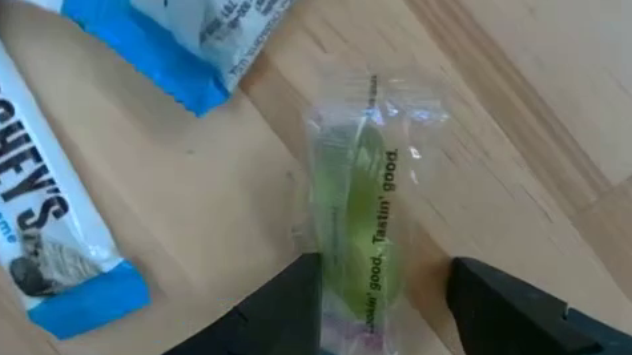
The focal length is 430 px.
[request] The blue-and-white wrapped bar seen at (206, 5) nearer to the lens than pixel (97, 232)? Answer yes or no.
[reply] yes
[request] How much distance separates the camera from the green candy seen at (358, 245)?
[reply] That's 10.4 cm.
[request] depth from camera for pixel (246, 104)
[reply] The depth is 11.0 cm.
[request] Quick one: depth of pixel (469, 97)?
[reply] Around 10.0 cm.
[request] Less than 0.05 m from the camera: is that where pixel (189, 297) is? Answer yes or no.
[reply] no
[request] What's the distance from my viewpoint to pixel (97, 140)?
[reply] 11.8 cm or so.
